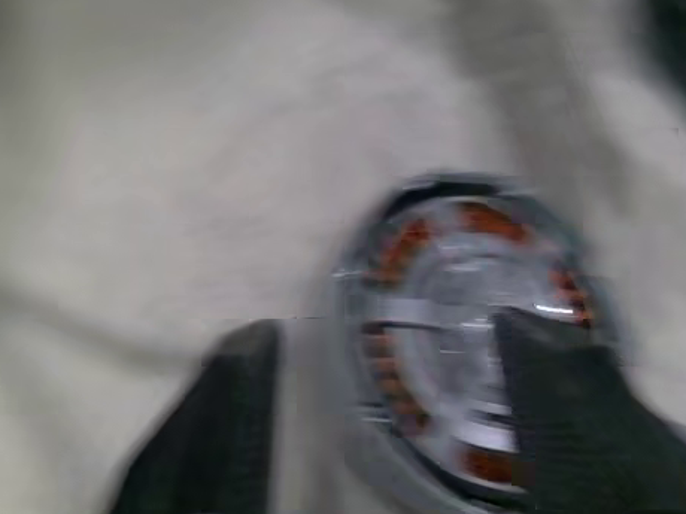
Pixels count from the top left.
Query: 18 cm: is point <55, 300> farther than that from the camera?
Result: no
Query: How far does point <434, 401> lie from the point of view of this shot (centimeters)? Digits only.
Result: 12.4
Query: Work out how far point <343, 306> is from point <619, 429>. Give it in centimeters. Digits only.
Result: 7.1
Query: Guess how far point <497, 245> is from the lens. Give it in centimeters. Digits only.
Result: 14.1
Query: Of point <424, 440> and point <471, 139>, which is a longer way from the camera?
Result: point <471, 139>
Query: Find the distance between point <343, 306> and the camera. Give it in centimeters. Digits only.
Result: 12.9
